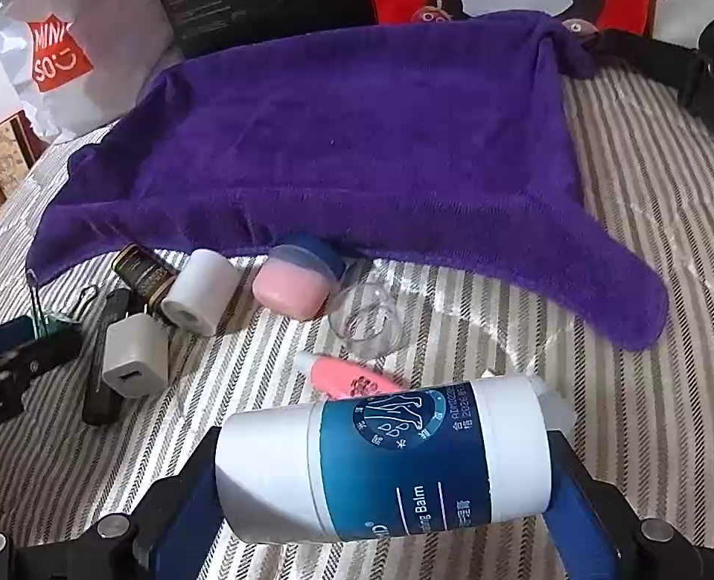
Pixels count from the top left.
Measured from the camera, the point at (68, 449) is 19.2 centimetres away.
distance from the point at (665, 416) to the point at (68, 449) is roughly 27.2 centimetres
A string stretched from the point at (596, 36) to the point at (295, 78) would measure 24.2 centimetres.
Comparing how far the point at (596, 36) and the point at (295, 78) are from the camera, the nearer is the point at (596, 36).
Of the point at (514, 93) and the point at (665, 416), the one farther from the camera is the point at (514, 93).
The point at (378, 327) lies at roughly 19.2 centimetres from the camera.
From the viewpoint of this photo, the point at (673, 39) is 25.3 centimetres away.
